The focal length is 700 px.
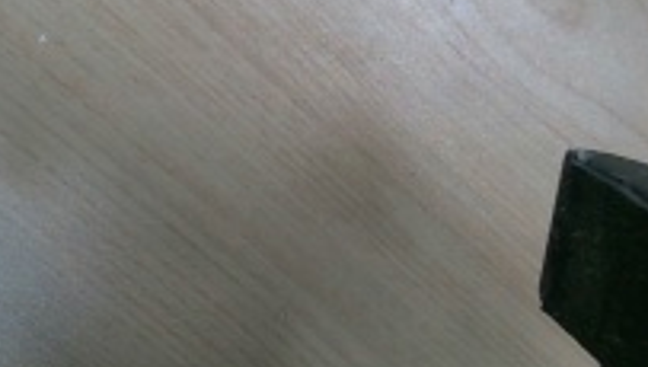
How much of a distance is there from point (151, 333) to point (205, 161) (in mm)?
33

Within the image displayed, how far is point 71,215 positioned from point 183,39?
35 mm

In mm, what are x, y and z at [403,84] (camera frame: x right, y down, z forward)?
(13, -17, 120)

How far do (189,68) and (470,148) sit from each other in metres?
0.050

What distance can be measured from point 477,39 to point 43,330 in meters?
0.090

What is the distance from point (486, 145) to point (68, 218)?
0.073 meters

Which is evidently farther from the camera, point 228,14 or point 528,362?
point 528,362

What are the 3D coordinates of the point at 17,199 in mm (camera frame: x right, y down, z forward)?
(-52, 3, 111)

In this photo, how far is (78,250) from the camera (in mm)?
115

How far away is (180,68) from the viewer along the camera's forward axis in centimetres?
11.2

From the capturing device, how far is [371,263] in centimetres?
12.6

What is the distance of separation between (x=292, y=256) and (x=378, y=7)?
0.146 ft

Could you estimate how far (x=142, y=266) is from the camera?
0.118 metres

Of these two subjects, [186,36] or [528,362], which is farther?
[528,362]

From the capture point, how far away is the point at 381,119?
0.396 ft

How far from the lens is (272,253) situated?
122 millimetres

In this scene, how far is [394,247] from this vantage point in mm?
126

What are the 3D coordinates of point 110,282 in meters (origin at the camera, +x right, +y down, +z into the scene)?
(-0.037, 0.017, 0.117)

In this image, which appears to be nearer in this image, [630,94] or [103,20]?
[103,20]

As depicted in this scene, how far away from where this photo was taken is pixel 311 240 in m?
0.123

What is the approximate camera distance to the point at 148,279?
0.118 metres
